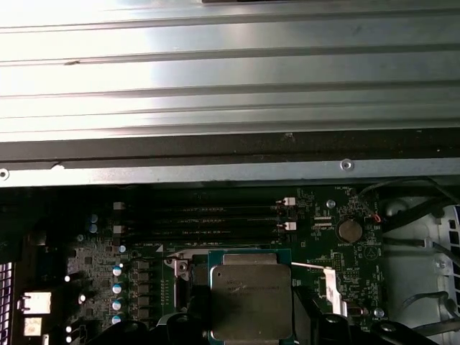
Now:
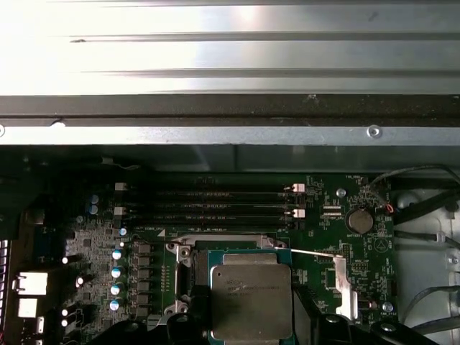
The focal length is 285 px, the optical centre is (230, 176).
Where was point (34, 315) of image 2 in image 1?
[39, 334]
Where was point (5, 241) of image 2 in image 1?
[9, 263]
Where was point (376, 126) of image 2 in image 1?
[348, 159]
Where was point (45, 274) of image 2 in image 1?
[49, 294]
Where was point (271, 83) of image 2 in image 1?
[261, 98]
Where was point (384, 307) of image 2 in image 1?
[375, 312]
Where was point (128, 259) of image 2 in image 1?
[128, 274]
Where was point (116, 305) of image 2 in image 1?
[118, 320]
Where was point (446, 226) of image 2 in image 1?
[434, 232]
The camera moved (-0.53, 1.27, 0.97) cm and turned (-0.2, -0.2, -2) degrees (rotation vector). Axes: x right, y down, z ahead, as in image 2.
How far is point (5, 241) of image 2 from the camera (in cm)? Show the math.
In image 1: (9, 263)
Lens distortion: small
Without the rotation = (9, 263) rotated by (0.2, 0.2, 2) degrees = (8, 254)
Parallax in y = 254 − 241 = 13 px
Pixels from centre = 254 − 176 = 78 px
Depth = (focal length × move down − pixels from centre × move ahead) ÷ parallax = (285 × 1.27 − 78 × 0.97) ÷ 13 = (361.95 − 75.66) ÷ 13 = 286.29 ÷ 13 = 22.0 cm
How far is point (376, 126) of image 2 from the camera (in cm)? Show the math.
In image 1: (348, 159)
Lens distortion: small
Without the rotation = (348, 159) rotated by (0.2, 0.2, 2) degrees = (350, 162)
Parallax in y = 162 − 126 = 36 px
Pixels from centre = 162 − 176 = -14 px
Depth = (focal length × move down − pixels from centre × move ahead) ÷ parallax = (285 × 1.27 − (-14) × 0.97) ÷ 36 = (361.95 − (-13.58)) ÷ 36 = 375.53 ÷ 36 = 10.4 cm
